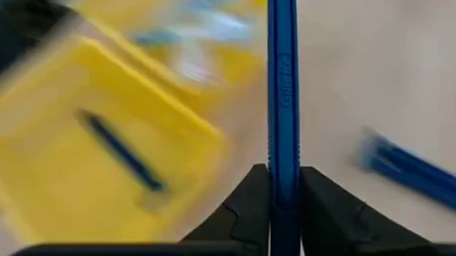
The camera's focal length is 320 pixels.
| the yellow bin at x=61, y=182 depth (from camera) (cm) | 24 |
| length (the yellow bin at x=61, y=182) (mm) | 156 |
